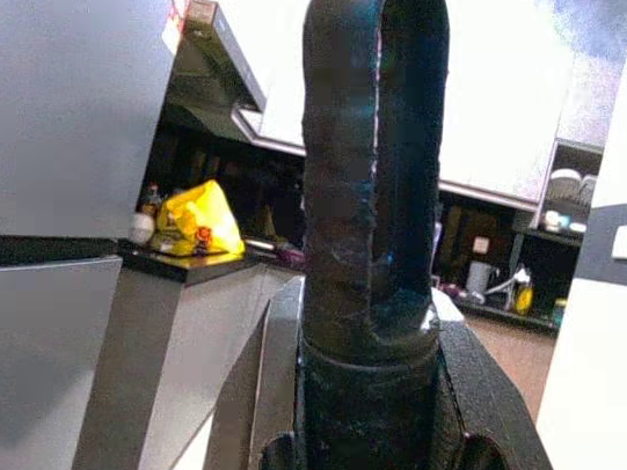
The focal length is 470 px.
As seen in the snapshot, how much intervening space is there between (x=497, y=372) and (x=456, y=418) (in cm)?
1.2

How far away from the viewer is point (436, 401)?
0.071 meters

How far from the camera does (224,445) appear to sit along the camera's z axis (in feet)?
0.205

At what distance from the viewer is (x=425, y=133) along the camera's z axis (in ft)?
0.226

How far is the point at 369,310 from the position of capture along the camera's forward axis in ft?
0.216

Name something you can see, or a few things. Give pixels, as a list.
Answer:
- black broom handle [374,189]

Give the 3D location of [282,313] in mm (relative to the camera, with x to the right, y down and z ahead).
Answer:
(-5, 14, 83)

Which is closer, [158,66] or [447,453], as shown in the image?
[447,453]

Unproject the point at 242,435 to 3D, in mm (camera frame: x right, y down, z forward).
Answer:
(-9, 27, 63)

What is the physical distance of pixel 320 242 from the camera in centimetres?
6.4

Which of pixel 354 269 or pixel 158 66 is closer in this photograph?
pixel 354 269

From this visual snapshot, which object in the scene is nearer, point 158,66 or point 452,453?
point 452,453

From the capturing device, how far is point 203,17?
95.7cm

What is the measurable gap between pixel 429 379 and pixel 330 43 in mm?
49

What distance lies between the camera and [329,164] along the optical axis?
6.3 cm

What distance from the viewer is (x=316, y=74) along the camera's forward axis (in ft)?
0.207
